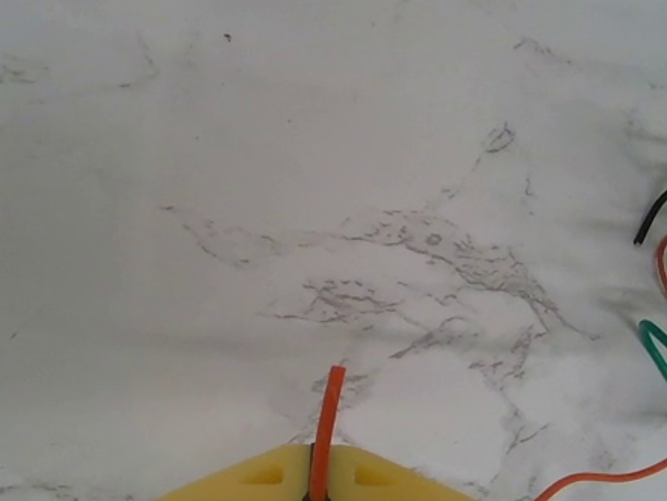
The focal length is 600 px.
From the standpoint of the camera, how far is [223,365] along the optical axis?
173 mm

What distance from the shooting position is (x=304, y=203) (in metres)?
0.19

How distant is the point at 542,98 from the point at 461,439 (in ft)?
0.41

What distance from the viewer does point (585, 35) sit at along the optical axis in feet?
0.75

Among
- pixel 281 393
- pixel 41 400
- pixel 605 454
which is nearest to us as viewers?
pixel 41 400

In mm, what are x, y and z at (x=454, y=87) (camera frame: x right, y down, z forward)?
(41, -55, 209)

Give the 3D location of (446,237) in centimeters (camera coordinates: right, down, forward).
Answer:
(3.7, -0.4, 20.1)

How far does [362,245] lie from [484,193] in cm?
4.9

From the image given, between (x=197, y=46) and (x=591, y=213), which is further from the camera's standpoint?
(x=591, y=213)

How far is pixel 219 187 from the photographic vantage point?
0.18 m

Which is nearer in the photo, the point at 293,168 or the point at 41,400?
the point at 41,400

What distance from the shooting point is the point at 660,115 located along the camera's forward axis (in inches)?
9.25

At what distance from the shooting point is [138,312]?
0.17 meters

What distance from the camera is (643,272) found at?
0.22 m

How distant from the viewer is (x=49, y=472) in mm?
155

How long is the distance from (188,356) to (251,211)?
0.155 feet

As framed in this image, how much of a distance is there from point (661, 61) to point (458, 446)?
168 mm

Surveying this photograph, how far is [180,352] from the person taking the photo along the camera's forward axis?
0.558 ft

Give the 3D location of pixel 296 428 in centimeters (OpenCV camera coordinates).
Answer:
(-1.1, 5.4, 17.7)

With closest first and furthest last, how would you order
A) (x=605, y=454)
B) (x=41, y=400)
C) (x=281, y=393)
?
(x=41, y=400)
(x=281, y=393)
(x=605, y=454)

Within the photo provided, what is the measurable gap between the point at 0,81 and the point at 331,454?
0.14m

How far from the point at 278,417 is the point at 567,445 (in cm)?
10.3

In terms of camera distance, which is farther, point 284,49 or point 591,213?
point 591,213
